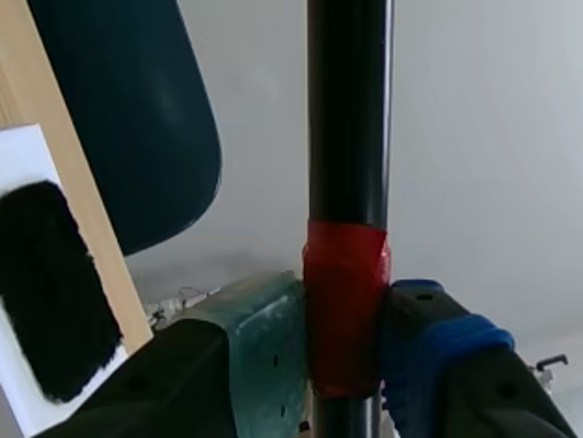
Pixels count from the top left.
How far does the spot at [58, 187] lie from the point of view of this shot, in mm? I'd estimate 403 millimetres.
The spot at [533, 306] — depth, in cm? The camera is 238.5 centimetres from the spot at [533, 306].
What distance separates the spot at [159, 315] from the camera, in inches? Depth: 78.6 inches.
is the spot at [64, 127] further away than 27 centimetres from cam yep
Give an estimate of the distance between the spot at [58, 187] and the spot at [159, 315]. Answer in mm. Straight line: 1633 millimetres.
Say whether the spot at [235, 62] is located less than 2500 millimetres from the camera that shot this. yep
